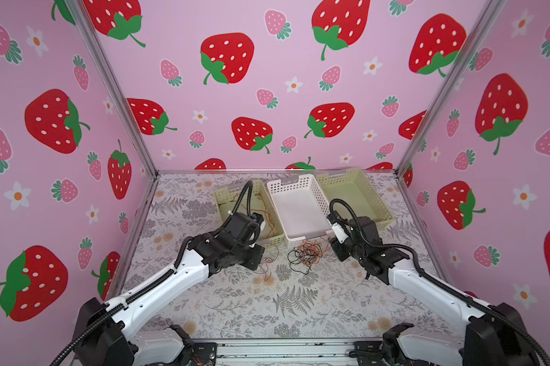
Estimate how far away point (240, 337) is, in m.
0.79
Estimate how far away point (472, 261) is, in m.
0.83
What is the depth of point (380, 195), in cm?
115.3
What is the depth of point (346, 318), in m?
0.82
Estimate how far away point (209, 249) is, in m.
0.55
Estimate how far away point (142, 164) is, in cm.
119.0
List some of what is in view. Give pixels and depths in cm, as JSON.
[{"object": "white perforated basket", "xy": [303, 214], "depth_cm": 114.0}]
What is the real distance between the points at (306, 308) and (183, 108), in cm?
86.4
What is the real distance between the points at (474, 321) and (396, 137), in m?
0.87
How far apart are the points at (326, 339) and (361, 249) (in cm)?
31.8
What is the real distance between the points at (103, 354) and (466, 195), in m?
1.06
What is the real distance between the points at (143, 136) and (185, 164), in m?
0.22
